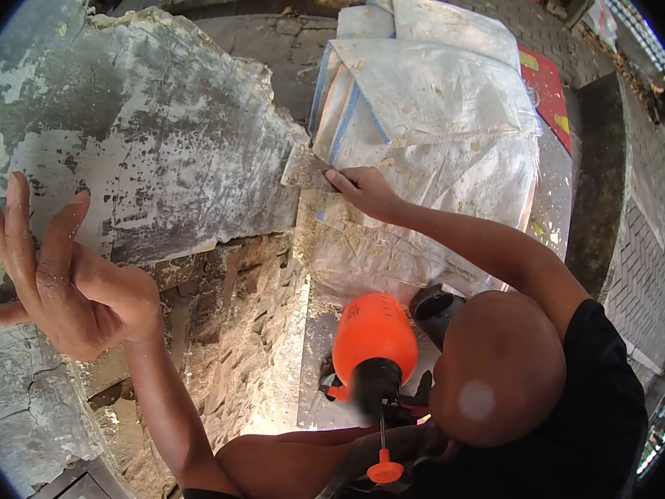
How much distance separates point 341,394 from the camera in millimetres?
279

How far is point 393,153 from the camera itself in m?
0.459

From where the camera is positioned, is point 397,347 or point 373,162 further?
point 373,162

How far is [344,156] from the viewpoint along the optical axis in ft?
1.484

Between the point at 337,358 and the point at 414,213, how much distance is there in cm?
25.2

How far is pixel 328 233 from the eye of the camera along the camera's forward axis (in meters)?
0.527

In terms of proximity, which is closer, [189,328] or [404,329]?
[189,328]

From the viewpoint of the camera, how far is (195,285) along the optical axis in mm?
317

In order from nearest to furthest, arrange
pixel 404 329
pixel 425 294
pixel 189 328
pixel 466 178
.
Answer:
pixel 189 328 → pixel 404 329 → pixel 466 178 → pixel 425 294

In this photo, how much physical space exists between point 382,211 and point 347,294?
22.7cm

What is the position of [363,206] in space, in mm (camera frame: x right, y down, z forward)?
(50, -69, 405)

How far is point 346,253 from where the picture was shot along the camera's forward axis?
53.5cm

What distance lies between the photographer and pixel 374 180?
0.399 meters

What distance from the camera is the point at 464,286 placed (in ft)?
1.586

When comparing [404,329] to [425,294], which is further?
[425,294]

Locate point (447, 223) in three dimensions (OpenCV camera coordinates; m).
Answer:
(0.158, -0.036, 0.327)

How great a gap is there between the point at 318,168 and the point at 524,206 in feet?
1.418

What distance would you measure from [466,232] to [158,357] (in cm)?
36.9

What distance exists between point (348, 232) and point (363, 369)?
28.6cm

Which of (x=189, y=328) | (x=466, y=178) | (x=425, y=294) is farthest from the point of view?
(x=425, y=294)

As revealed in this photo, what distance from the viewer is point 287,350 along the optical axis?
1.284 metres

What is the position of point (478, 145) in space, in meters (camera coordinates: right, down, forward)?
(0.289, -0.206, 0.417)

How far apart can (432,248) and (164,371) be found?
50.6 cm
